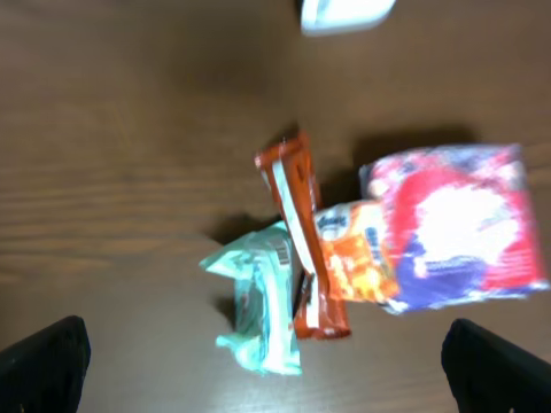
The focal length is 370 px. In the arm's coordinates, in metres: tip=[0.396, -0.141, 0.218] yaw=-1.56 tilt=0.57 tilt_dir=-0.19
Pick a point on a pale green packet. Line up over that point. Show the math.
Pale green packet: at (256, 259)
Where the gripper would land: (229, 277)
Offset right in the image ≈ 0.019 m
Offset up in the image ≈ 0.014 m
Image right, in the arm's axes = (cos(yaw), sin(yaw)) = (cos(-1.56), sin(-1.56)) = (0.011, -1.000)
Image up, in the arm's axes = (-sin(yaw), cos(yaw)) = (1.000, 0.011)
Move = offset right × image right + offset up × image up = 0.019 × (0.011, -1.000) + 0.014 × (1.000, 0.011) = (0.014, -0.019) m
Target = tip + move = (0.396, -0.141) + (0.014, -0.019) = (0.410, -0.160) m
Distance to move = √(0.014² + (-0.019)²) = 0.024 m
Lined up to begin with (within 0.02 m)? 0.024 ≥ 0.02, so no
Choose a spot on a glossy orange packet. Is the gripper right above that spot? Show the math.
Glossy orange packet: at (285, 160)
Where the gripper would land: (229, 277)
Offset right in the image ≈ 0.045 m
Offset up in the image ≈ 0.097 m
Image right, in the arm's axes = (cos(yaw), sin(yaw)) = (cos(-1.56), sin(-1.56)) = (0.011, -1.000)
Image up, in the arm's axes = (-sin(yaw), cos(yaw)) = (1.000, 0.011)
Move = offset right × image right + offset up × image up = 0.045 × (0.011, -1.000) + 0.097 × (1.000, 0.011) = (0.097, -0.044) m
Target = tip + move = (0.396, -0.141) + (0.097, -0.044) = (0.493, -0.185) m
Distance to move = √(0.097² + (-0.044)²) = 0.107 m
Lined up (within 0.02 m)? 0.107 ≥ 0.02, so no
